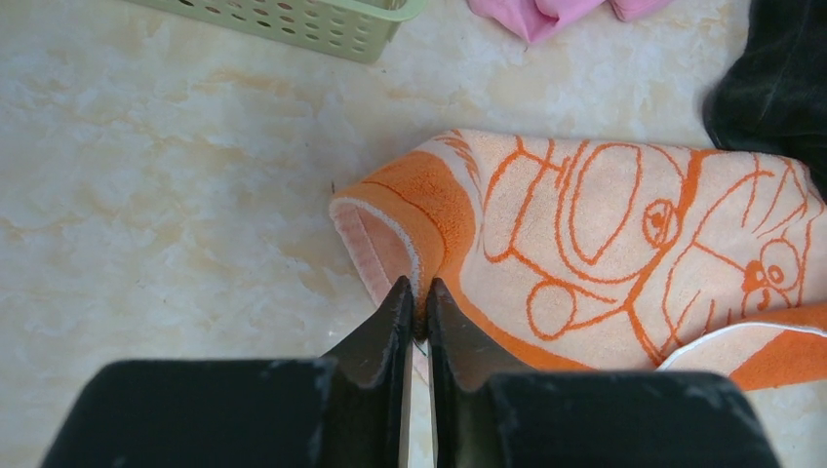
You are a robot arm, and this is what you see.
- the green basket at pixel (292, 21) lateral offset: 8 centimeters left.
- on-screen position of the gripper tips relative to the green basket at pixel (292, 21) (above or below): Below.
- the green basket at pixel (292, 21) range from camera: 25 centimeters.
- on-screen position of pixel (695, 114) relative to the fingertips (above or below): Above.
